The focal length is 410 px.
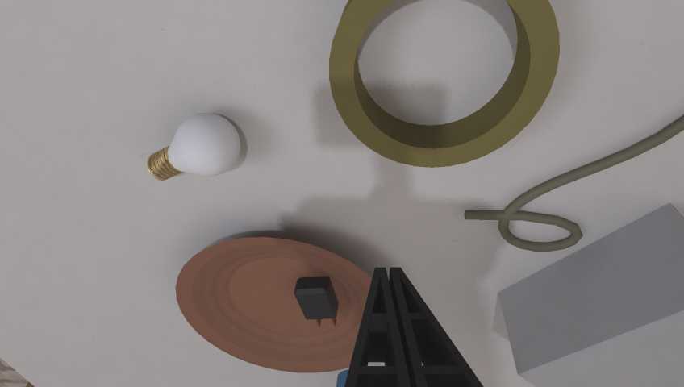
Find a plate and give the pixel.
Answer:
[265, 307]

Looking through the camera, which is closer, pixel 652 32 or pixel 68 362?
pixel 652 32

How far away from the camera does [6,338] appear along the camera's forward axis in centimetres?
42.1

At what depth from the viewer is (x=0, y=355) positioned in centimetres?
44.6

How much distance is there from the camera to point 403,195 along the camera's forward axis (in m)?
0.257

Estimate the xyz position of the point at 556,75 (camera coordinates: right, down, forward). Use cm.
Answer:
(10.5, -5.8, 20.2)

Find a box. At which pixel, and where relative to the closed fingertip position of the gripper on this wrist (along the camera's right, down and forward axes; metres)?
(605,311), offset (0.138, 0.046, 0.140)

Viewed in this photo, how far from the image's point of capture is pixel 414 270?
29.8 cm

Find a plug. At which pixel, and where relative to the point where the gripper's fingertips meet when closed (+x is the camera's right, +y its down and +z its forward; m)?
[317,298], offset (-0.028, 0.054, 0.203)

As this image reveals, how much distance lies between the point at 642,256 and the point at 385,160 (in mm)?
155

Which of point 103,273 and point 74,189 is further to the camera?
point 103,273

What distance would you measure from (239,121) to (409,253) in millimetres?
144

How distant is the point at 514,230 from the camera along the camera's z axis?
266mm

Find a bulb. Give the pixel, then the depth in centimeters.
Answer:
[198, 148], 21.1 centimeters

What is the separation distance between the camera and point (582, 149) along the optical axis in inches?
8.88

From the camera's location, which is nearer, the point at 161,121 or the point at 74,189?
the point at 161,121

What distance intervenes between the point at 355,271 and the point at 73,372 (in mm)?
379

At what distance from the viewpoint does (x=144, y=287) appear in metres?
0.344

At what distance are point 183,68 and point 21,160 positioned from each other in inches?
5.62

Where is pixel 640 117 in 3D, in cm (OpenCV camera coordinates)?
(15.2, -3.9, 21.1)

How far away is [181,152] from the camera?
0.704ft
